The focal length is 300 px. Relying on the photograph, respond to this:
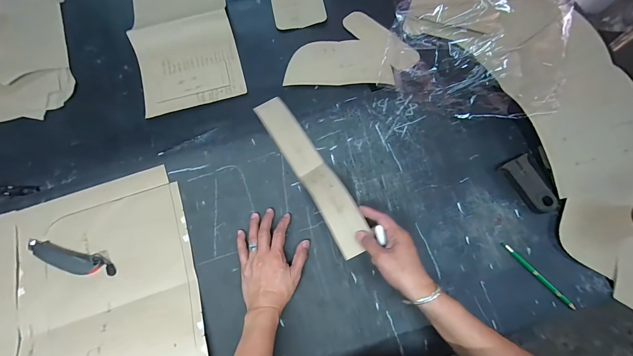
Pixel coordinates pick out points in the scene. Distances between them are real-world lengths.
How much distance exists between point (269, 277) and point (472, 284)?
1.145ft

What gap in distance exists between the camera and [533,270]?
20.41 inches

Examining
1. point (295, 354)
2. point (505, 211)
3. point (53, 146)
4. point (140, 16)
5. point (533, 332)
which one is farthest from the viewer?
point (533, 332)

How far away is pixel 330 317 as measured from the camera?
50.8 centimetres

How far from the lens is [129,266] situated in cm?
55.1

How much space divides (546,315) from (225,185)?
616 mm

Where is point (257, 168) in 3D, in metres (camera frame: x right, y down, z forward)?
(-0.120, -0.018, 0.604)

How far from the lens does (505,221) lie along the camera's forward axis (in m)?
0.554

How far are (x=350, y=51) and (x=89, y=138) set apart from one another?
62.5 cm

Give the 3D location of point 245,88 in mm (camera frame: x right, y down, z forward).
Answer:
(-162, -206, 685)

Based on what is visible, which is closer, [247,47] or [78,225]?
[78,225]

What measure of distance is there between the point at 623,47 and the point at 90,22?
7.352 ft

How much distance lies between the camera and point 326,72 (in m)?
0.692

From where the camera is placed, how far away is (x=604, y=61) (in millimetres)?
655

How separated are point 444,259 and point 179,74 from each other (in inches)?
27.29

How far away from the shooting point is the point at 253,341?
415mm

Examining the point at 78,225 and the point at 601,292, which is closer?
the point at 601,292

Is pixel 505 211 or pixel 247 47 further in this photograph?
pixel 247 47

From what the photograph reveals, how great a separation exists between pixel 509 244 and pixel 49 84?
104.3 cm

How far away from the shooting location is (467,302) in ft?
1.675

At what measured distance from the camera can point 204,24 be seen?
2.407 feet

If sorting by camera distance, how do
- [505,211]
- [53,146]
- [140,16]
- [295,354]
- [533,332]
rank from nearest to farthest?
[295,354], [505,211], [53,146], [140,16], [533,332]

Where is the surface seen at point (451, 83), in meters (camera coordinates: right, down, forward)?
(0.289, -0.202, 0.639)
